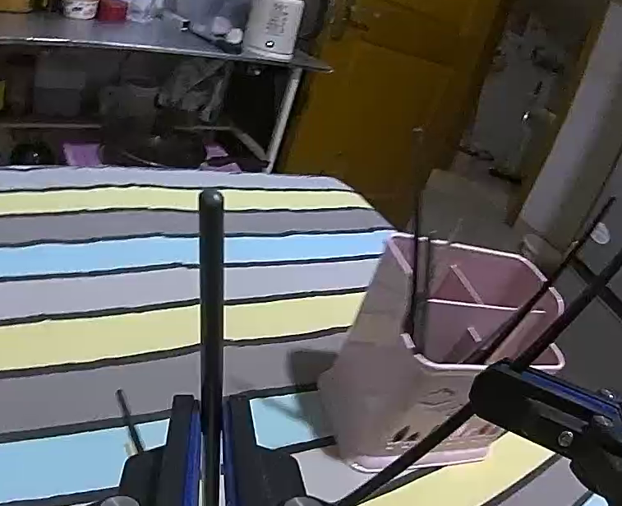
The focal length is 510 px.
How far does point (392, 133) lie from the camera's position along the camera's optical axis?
190.6 centimetres

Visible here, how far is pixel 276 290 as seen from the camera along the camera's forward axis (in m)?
0.480

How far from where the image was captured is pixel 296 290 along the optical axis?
488 mm

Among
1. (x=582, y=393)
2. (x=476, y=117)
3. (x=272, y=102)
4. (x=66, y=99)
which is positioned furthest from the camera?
(x=476, y=117)

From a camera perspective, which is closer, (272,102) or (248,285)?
(248,285)

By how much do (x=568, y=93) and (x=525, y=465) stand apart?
2922 mm

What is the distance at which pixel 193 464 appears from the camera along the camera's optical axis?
8.9 centimetres

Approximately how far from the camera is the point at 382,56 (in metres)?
1.641

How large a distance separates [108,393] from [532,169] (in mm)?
3151

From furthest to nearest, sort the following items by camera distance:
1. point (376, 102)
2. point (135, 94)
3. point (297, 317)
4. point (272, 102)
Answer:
point (376, 102), point (272, 102), point (135, 94), point (297, 317)

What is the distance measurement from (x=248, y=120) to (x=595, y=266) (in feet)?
3.831

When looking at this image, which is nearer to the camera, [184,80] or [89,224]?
[89,224]

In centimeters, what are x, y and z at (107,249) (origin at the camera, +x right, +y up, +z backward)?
(-18.7, 0.4, -44.0)

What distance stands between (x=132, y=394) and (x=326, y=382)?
0.153 meters

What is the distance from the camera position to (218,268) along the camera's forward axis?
93 millimetres

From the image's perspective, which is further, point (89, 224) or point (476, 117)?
point (476, 117)

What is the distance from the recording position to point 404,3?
1.561 metres

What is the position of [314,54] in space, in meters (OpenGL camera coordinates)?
(0.028, 0.621, -1.510)

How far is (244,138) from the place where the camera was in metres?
1.638

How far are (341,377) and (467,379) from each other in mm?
104

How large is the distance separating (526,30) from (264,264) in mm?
3713

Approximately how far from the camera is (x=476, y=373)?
0.302 m

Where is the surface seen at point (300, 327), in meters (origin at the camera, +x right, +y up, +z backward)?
(-0.009, -0.066, -0.445)
